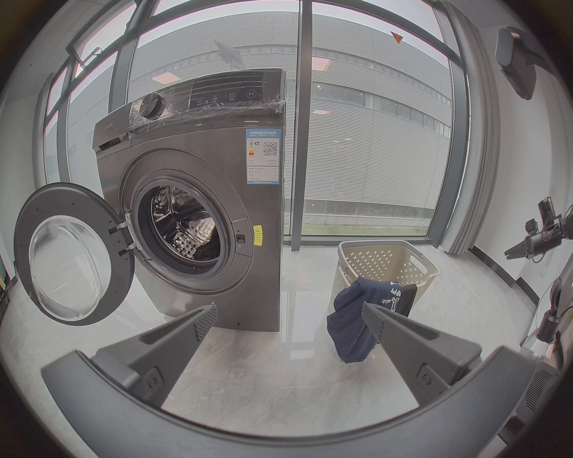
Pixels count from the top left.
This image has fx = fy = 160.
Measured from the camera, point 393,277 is 0.671 m away.
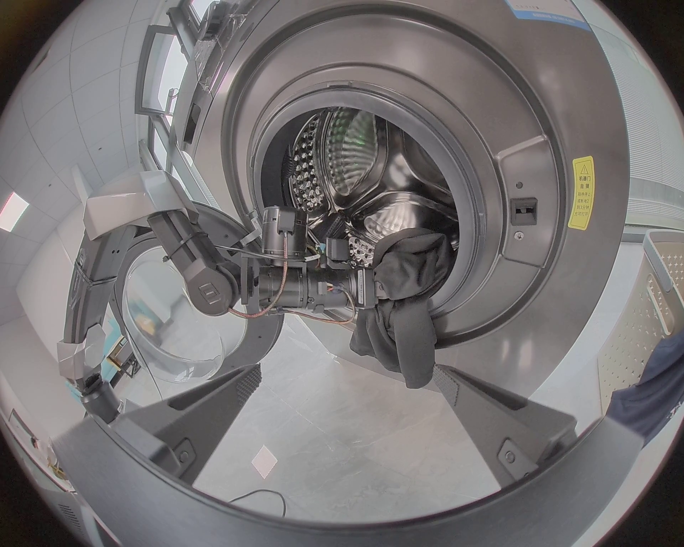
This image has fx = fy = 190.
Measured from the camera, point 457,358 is 0.258 m away.
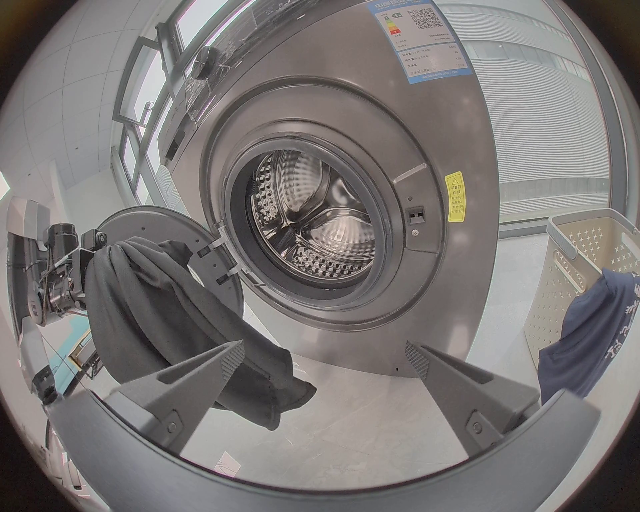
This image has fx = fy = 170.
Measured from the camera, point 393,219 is 0.200 m away.
